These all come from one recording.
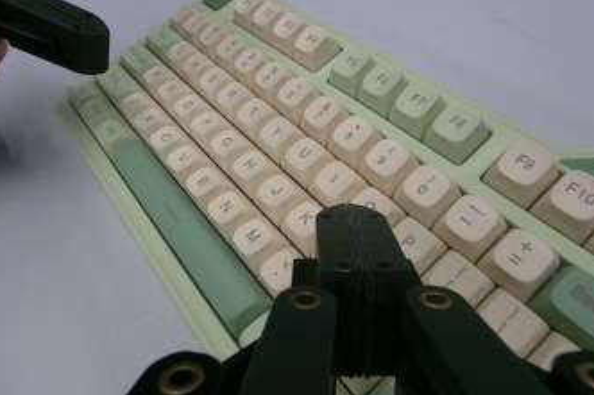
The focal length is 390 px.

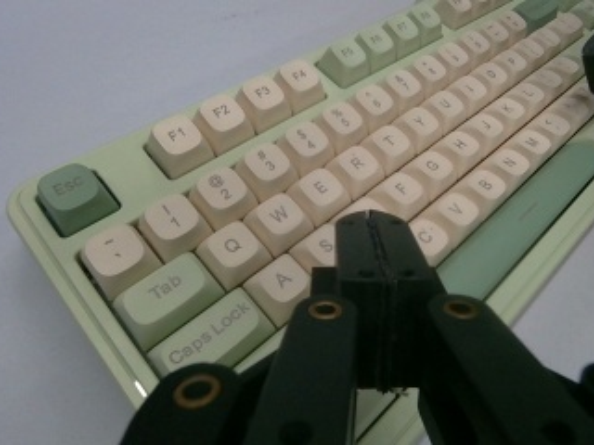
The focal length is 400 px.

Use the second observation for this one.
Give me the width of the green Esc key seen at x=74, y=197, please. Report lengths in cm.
2.0 centimetres
